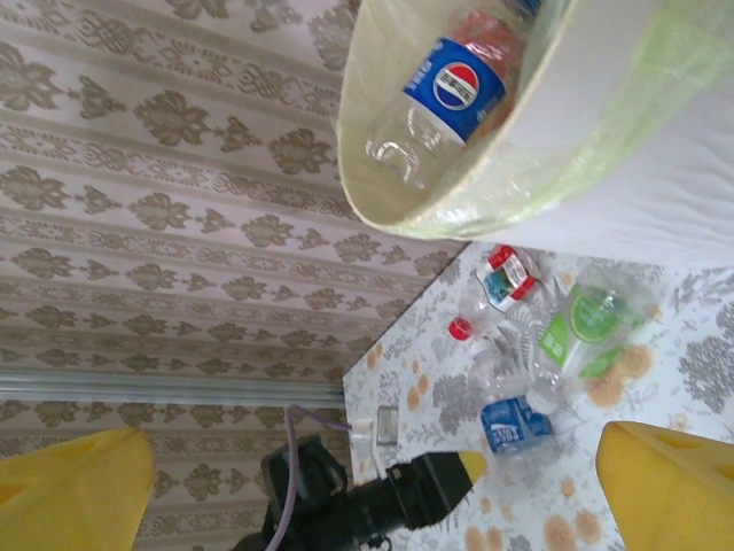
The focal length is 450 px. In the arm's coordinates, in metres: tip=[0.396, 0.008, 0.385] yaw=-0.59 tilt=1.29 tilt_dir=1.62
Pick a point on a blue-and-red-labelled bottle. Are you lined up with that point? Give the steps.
Blue-and-red-labelled bottle: pixel (453, 86)
Where the gripper would land, going straight down: right of the picture
Offset right in the picture ≈ -0.066 m
Offset up in the picture ≈ 0.212 m
Picture right, in the arm's axes = (cos(yaw), sin(yaw)) = (cos(-0.59), sin(-0.59)) = (0.831, -0.556)
Picture up, in the arm's axes = (-sin(yaw), cos(yaw)) = (0.556, 0.831)
Move = offset right · picture right + offset up · picture up = -0.066 · (0.831, -0.556) + 0.212 · (0.556, 0.831) = (0.063, 0.213) m
Goal = tip + move = (0.396, 0.008) + (0.063, 0.213) = (0.459, 0.221) m
Distance to move = √(0.063² + 0.213²) = 0.222 m
Lined up (within 0.02 m)? 0.222 ≥ 0.02, so no
